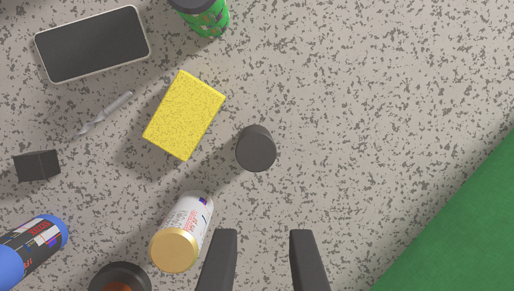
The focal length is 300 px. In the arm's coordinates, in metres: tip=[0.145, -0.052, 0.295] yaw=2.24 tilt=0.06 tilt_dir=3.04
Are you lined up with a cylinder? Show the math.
Cylinder: at (255, 148)
Where the gripper would land: (256, 156)
Error right in the picture ≈ -0.002 m
Error up in the picture ≈ 0.009 m
Picture right, in the arm's axes = (cos(yaw), sin(yaw)) = (cos(2.24), sin(2.24)) = (-0.620, 0.784)
Picture up, in the arm's axes = (-sin(yaw), cos(yaw)) = (-0.784, -0.620)
Move = error right · picture right + error up · picture up = -0.002 · (-0.620, 0.784) + 0.009 · (-0.784, -0.620) = (-0.006, -0.007) m
Target = tip + move = (0.145, -0.052) + (-0.006, -0.007) = (0.139, -0.059) m
Distance to move = √((-0.006)² + (-0.007)²) = 0.009 m
Lined up (within 0.02 m)? 0.009 < 0.02, so yes
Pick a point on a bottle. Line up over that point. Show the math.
Bottle: at (30, 248)
Where the gripper would land: (256, 156)
Error right in the picture ≈ -0.285 m
Error up in the picture ≈ -0.120 m
Picture right, in the arm's axes = (cos(yaw), sin(yaw)) = (cos(2.24), sin(2.24)) = (-0.620, 0.784)
Picture up, in the arm's axes = (-sin(yaw), cos(yaw)) = (-0.784, -0.620)
Move = error right · picture right + error up · picture up = -0.285 · (-0.620, 0.784) + (-0.120) · (-0.784, -0.620) = (0.271, -0.149) m
Target = tip + move = (0.145, -0.052) + (0.271, -0.149) = (0.416, -0.201) m
Distance to move = √(0.271² + (-0.149)²) = 0.309 m
Lined up to begin with (within 0.02 m)? 0.309 ≥ 0.02, so no
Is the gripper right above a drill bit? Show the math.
Drill bit: at (105, 113)
Where the gripper would land: (256, 156)
Error right in the picture ≈ -0.205 m
Error up in the picture ≈ 0.045 m
Picture right, in the arm's axes = (cos(yaw), sin(yaw)) = (cos(2.24), sin(2.24)) = (-0.620, 0.784)
Picture up, in the arm's axes = (-sin(yaw), cos(yaw)) = (-0.784, -0.620)
Move = error right · picture right + error up · picture up = -0.205 · (-0.620, 0.784) + 0.045 · (-0.784, -0.620) = (0.092, -0.189) m
Target = tip + move = (0.145, -0.052) + (0.092, -0.189) = (0.237, -0.241) m
Distance to move = √(0.092² + (-0.189)²) = 0.210 m
Lined up (within 0.02 m)? 0.210 ≥ 0.02, so no
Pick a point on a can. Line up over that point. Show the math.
Can: at (182, 233)
Where the gripper would land: (256, 156)
Error right in the picture ≈ -0.078 m
Error up in the picture ≈ -0.071 m
Picture right, in the arm's axes = (cos(yaw), sin(yaw)) = (cos(2.24), sin(2.24)) = (-0.620, 0.784)
Picture up, in the arm's axes = (-sin(yaw), cos(yaw)) = (-0.784, -0.620)
Move = error right · picture right + error up · picture up = -0.078 · (-0.620, 0.784) + (-0.071) · (-0.784, -0.620) = (0.104, -0.017) m
Target = tip + move = (0.145, -0.052) + (0.104, -0.017) = (0.249, -0.069) m
Distance to move = √(0.104² + (-0.017)²) = 0.105 m
Lined up to begin with (within 0.02 m)? 0.105 ≥ 0.02, so no
